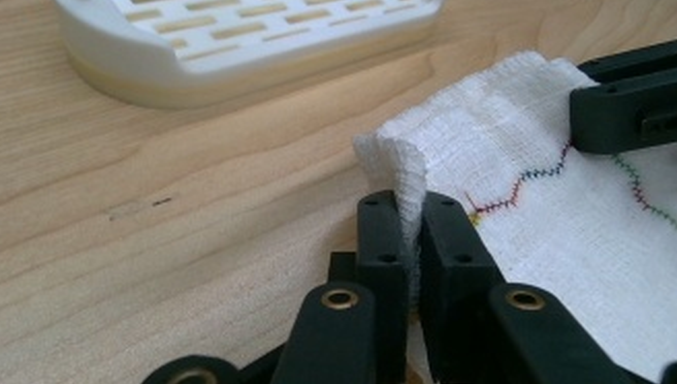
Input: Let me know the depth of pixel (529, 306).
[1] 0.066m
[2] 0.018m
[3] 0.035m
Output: 1
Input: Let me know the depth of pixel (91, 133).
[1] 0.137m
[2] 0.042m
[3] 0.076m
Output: 1
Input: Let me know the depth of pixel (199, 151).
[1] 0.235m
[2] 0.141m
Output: 2
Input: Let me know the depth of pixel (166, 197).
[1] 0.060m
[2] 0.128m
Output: 2
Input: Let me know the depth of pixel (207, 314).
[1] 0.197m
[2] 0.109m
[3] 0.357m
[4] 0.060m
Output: 2
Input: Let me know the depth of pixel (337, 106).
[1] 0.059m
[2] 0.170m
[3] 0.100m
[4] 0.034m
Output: 2
